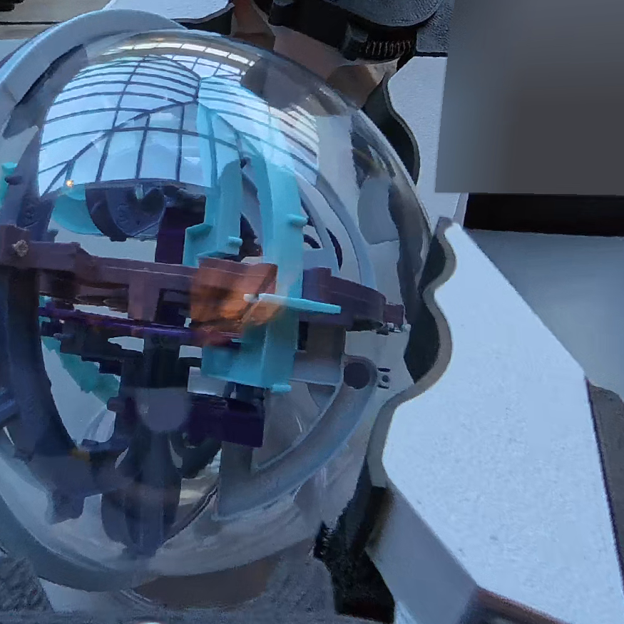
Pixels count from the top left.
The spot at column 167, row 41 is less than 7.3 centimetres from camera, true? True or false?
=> False
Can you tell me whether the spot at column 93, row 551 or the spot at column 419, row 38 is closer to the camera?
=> The spot at column 93, row 551
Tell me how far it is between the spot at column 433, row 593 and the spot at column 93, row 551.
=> ~8.0 centimetres
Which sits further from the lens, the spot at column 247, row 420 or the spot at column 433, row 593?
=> The spot at column 247, row 420
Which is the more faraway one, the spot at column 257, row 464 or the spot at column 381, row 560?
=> The spot at column 257, row 464
